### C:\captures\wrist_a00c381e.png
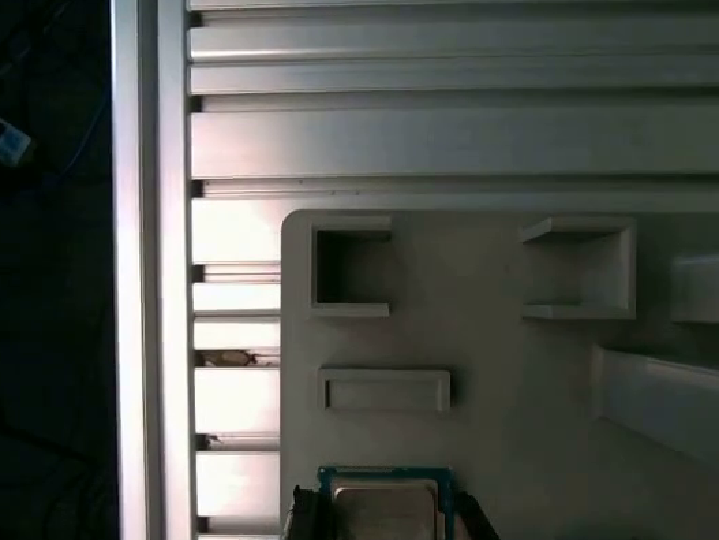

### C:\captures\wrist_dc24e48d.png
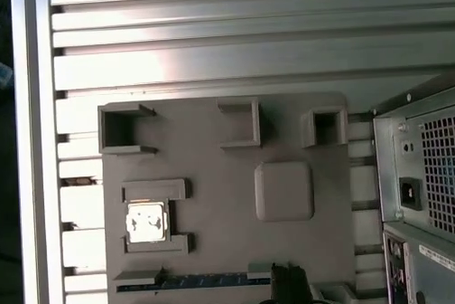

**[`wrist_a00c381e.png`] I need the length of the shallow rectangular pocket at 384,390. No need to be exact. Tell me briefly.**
close to 2in

